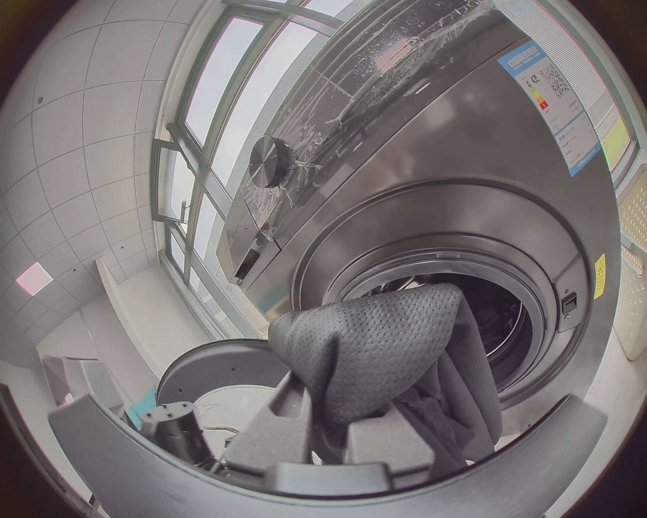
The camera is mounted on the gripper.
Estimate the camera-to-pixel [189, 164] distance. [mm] It's 1321 mm away.
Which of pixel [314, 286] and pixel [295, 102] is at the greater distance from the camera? Pixel [314, 286] is farther.
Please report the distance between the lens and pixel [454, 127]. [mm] About 93 mm from the camera.
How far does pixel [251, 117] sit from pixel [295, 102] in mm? I get 1322 mm.
